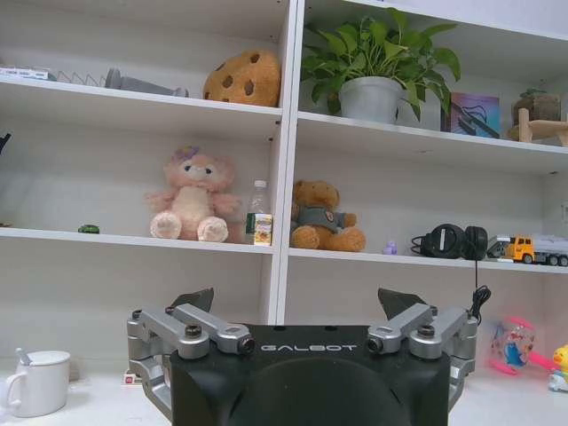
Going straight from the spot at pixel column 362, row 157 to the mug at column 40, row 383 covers 101.3 cm.
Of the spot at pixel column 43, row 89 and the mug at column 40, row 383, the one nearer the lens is the mug at column 40, row 383.
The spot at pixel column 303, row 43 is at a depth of 104.9 cm.
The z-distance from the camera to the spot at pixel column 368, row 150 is 109.2 cm.
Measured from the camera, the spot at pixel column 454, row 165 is 118.4 cm away.
